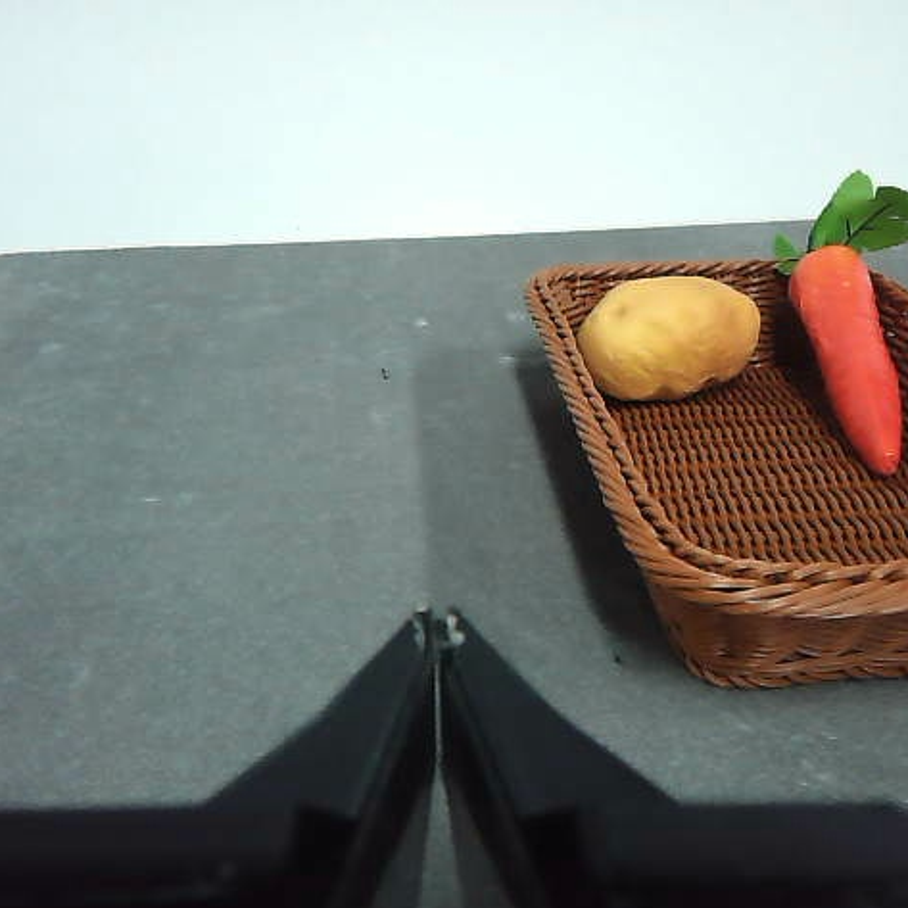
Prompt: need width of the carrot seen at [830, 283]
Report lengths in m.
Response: 0.031 metres.

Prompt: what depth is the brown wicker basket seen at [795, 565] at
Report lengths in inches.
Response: 9.6 inches.

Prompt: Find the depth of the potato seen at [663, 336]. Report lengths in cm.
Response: 42.5 centimetres.

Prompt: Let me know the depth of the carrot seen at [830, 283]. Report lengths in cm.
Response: 44.5 centimetres.

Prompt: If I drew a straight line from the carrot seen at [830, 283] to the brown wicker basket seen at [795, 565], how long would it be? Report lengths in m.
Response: 0.254 metres.

